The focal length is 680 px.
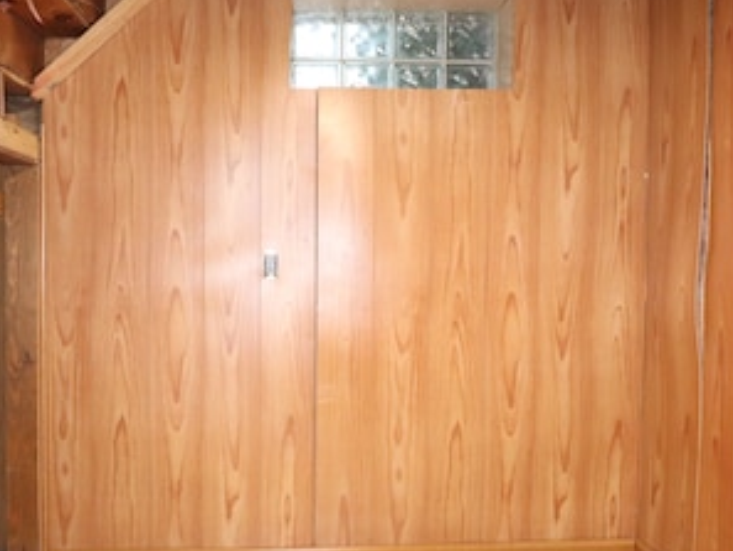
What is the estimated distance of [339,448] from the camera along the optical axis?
10.0 feet

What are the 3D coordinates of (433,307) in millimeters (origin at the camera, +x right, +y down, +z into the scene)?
(287, 153, 3116)

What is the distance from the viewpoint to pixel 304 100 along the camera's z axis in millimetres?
3030

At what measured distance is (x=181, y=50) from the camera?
2963 mm

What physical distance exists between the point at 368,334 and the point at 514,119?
45.8 inches

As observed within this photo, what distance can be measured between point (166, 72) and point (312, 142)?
71cm

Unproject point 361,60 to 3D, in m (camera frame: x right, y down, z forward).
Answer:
(-0.04, -0.98, 3.20)

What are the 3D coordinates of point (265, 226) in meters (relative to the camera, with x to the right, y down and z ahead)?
(-0.47, -0.22, 3.02)

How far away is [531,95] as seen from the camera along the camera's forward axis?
10.4 ft

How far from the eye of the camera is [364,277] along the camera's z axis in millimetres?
3075

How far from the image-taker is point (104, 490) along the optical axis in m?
2.90

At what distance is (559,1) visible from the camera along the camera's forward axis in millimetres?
3197

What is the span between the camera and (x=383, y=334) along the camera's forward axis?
10.1ft

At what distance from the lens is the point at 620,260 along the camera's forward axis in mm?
3240

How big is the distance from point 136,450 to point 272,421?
2.06ft

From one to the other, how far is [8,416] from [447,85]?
2.51 meters

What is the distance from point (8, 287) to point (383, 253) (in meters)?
1.67

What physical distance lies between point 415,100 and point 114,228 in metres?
1.45
